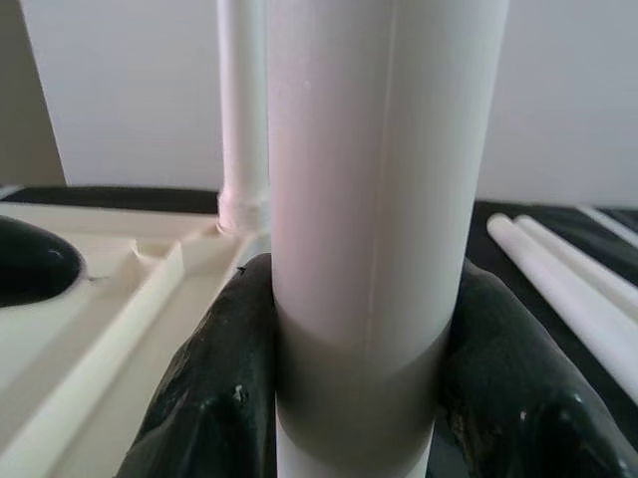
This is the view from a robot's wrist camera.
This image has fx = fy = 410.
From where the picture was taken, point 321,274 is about 0.06 metres away.
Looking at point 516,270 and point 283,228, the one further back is point 516,270.
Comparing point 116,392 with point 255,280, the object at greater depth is point 116,392.
